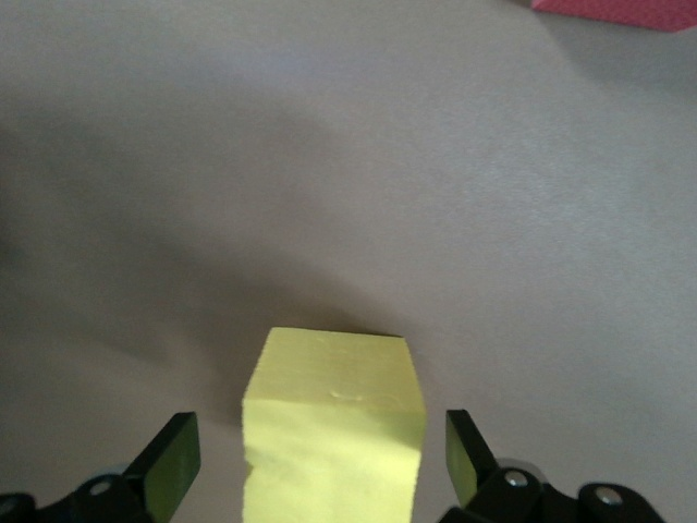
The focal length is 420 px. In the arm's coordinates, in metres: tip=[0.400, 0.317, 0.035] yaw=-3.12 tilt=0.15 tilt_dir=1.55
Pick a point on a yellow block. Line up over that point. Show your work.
Yellow block: at (332, 424)
Spot straight below the gripper: (323, 416)
Error right in the picture ≈ 0.005 m
Error up in the picture ≈ 0.011 m
Picture right, in the arm's axes = (cos(yaw), sin(yaw)) = (cos(-3.12), sin(-3.12)) = (-1.000, -0.022)
Picture up, in the arm's axes = (-sin(yaw), cos(yaw)) = (0.022, -1.000)
Move = error right × picture right + error up × picture up = 0.005 × (-1.000, -0.022) + 0.011 × (0.022, -1.000) = (-0.005, -0.011) m
Target = tip + move = (0.400, 0.317) + (-0.005, -0.011) = (0.395, 0.306) m
Distance to move = √((-0.005)² + (-0.011)²) = 0.012 m
Lined up before the move (within 0.02 m)? 0.012 < 0.02, so yes
